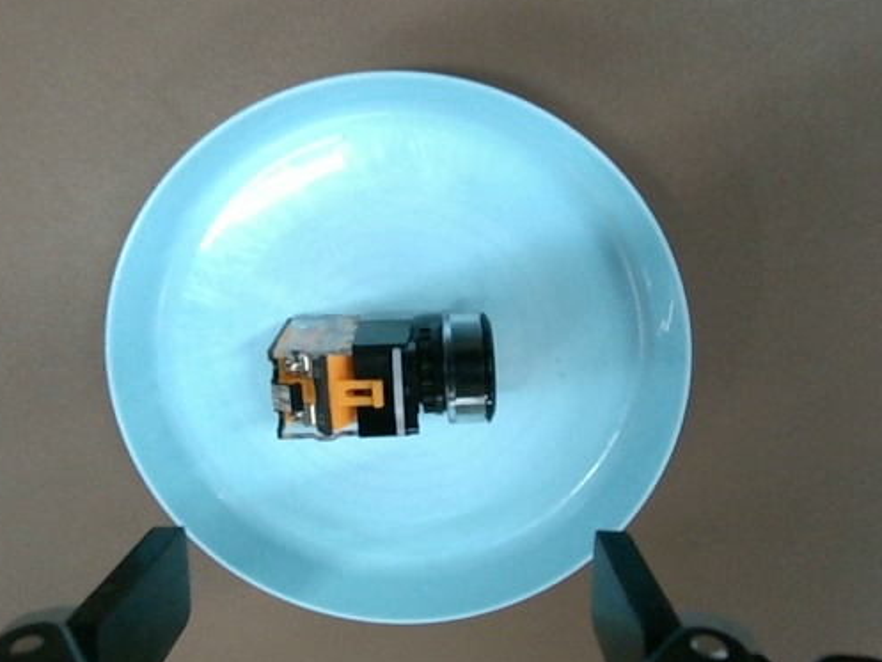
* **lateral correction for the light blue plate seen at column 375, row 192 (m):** left by 0.008
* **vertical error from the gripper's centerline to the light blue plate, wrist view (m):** up by 0.093
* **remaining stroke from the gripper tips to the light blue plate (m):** 0.061
